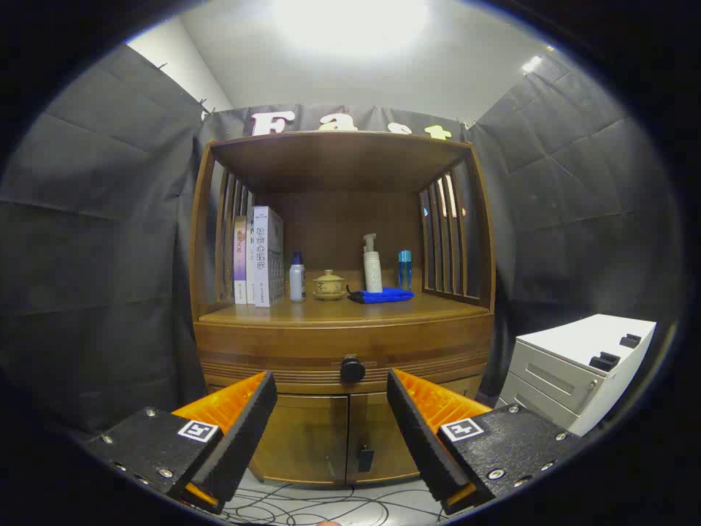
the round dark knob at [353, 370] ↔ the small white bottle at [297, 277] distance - 313 millimeters
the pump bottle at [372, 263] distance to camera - 629 millimeters
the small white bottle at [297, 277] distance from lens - 557 millimeters
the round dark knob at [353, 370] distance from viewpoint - 309 millimeters
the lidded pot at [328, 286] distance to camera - 579 millimeters
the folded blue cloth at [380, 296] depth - 540 millimeters
